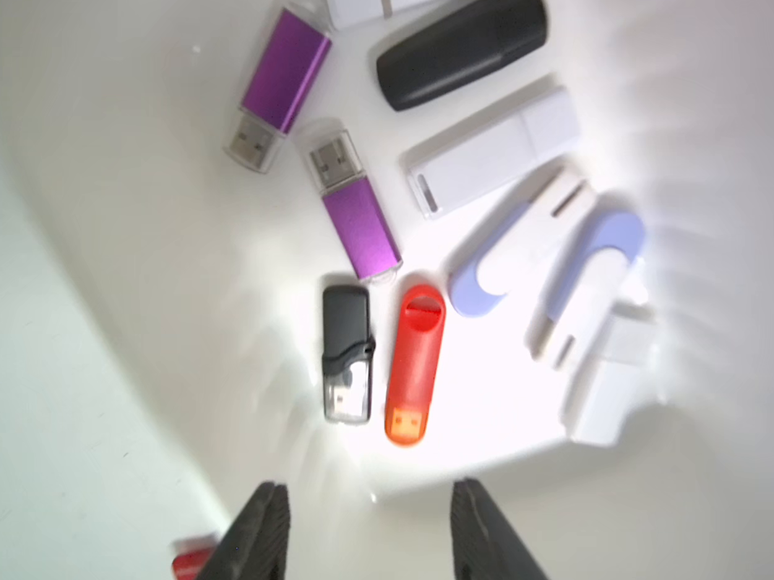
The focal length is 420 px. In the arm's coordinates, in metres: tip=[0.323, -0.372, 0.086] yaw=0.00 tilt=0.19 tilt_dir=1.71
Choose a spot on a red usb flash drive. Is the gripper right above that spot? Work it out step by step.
Red usb flash drive: pixel (422, 309)
Where the gripper would land: (379, 345)
Gap right in the picture ≈ 0.016 m
Gap up in the picture ≈ 0.016 m
Picture right, in the arm's axes = (cos(yaw), sin(yaw)) = (cos(0.00), sin(0.00)) = (1.000, 0.000)
Picture up, in the arm's axes = (-sin(yaw), cos(yaw)) = (0.000, 1.000)
Move = gap right × picture right + gap up × picture up = 0.016 × (1.000, 0.000) + 0.016 × (0.000, 1.000) = (0.016, 0.016) m
Target = tip + move = (0.323, -0.372) + (0.016, 0.016) = (0.339, -0.356) m
Distance to move = √(0.016² + 0.016²) = 0.023 m
Lined up (within 0.02 m)? 0.023 ≥ 0.02, so no
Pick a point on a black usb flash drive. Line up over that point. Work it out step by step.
Black usb flash drive: pixel (496, 28)
Where the gripper would land: (379, 345)
Gap right in the picture ≈ 0.036 m
Gap up in the picture ≈ 0.103 m
Picture right, in the arm's axes = (cos(yaw), sin(yaw)) = (cos(0.00), sin(0.00)) = (1.000, 0.000)
Picture up, in the arm's axes = (-sin(yaw), cos(yaw)) = (0.000, 1.000)
Move = gap right × picture right + gap up × picture up = 0.036 × (1.000, 0.000) + 0.103 × (0.000, 1.000) = (0.036, 0.103) m
Target = tip + move = (0.323, -0.372) + (0.036, 0.103) = (0.359, -0.269) m
Distance to move = √(0.036² + 0.103²) = 0.109 m
Lined up already (within 0.02 m)? 0.109 ≥ 0.02, so no
